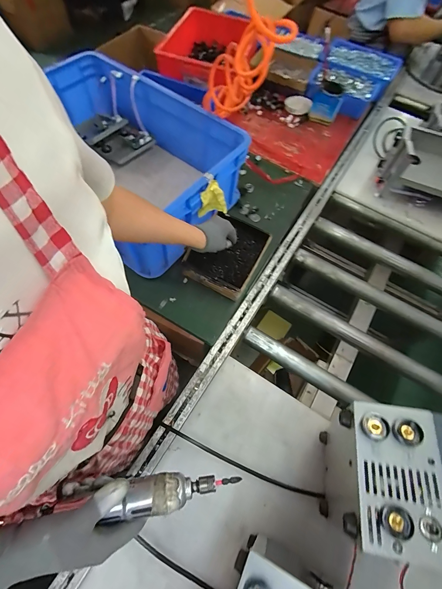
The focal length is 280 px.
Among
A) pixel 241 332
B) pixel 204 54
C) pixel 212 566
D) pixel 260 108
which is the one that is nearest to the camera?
pixel 212 566

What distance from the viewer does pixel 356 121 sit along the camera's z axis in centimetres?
107.1

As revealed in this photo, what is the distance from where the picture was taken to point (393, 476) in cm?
33.0

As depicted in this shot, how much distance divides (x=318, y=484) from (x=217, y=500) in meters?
0.20

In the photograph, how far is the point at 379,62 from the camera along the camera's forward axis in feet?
3.79

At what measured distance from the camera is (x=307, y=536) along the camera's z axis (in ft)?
1.67

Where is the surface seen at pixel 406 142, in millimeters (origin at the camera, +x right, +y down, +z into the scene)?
(550, -453, 839)

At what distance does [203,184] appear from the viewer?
641mm

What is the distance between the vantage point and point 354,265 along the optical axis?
3.758ft

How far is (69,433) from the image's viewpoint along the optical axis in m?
0.25

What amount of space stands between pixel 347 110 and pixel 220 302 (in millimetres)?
1003

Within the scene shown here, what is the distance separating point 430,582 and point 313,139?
1.19m

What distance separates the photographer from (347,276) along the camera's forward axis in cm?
80.5

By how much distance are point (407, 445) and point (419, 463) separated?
0.02 meters

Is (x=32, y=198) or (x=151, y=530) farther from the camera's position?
(x=151, y=530)

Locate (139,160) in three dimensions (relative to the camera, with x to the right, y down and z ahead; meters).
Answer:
(-0.265, -0.437, 0.921)

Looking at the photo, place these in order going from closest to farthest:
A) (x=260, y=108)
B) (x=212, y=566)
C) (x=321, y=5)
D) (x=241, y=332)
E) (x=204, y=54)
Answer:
(x=212, y=566)
(x=241, y=332)
(x=260, y=108)
(x=204, y=54)
(x=321, y=5)

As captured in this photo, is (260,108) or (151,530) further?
(260,108)

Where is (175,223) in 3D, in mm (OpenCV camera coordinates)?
(-85, -133, 532)

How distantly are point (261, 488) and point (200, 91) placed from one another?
114.6cm

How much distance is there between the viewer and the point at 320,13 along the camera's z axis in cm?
166.1

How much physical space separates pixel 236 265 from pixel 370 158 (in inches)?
27.66

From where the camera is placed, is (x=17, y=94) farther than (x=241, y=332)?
No
